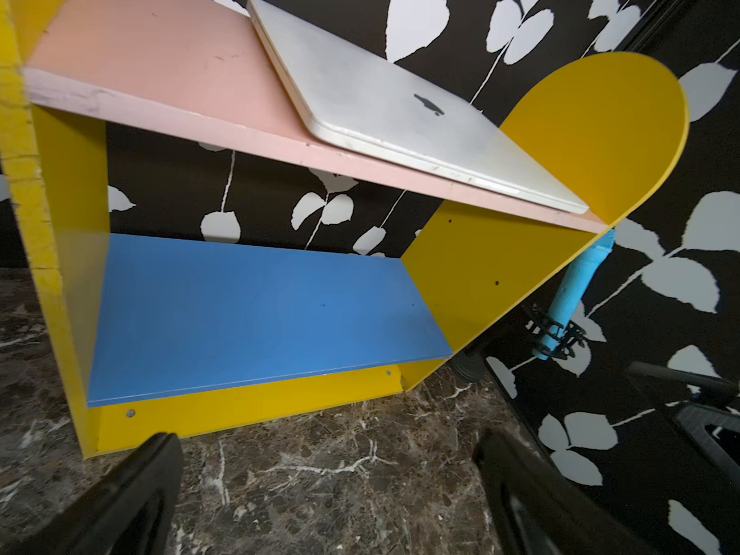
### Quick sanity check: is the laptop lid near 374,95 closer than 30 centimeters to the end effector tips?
yes

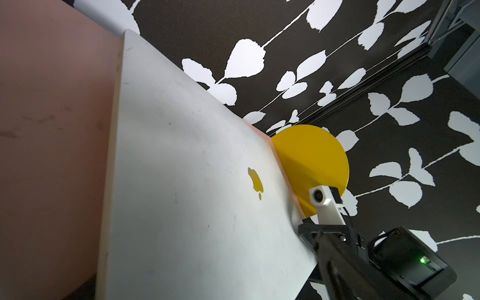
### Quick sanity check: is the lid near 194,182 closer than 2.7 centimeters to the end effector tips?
no

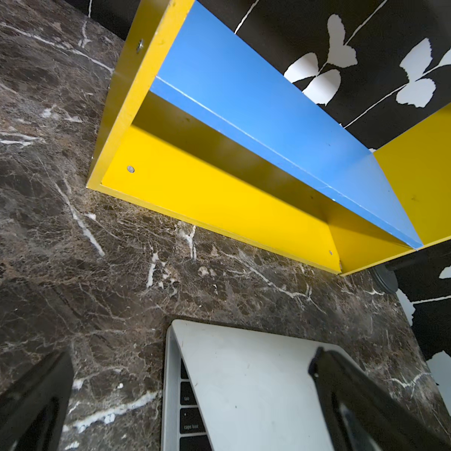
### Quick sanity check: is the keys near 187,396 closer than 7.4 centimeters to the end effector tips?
no

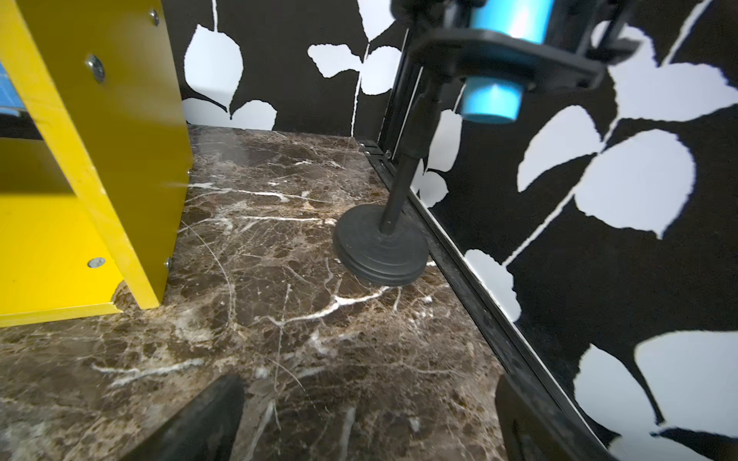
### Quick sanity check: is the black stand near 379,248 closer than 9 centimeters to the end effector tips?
no

